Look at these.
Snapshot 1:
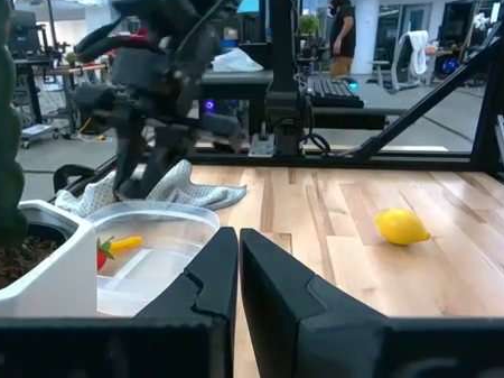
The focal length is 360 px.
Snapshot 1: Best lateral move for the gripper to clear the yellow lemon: left.
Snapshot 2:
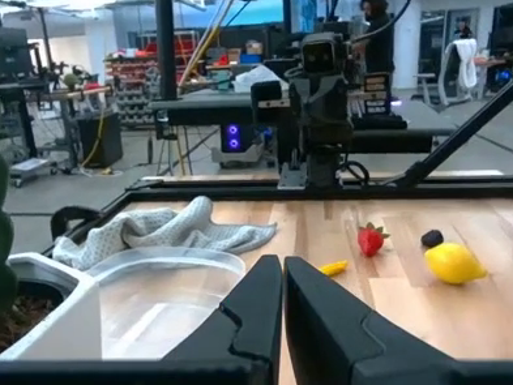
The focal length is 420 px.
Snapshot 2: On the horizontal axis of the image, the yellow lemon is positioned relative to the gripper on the right.
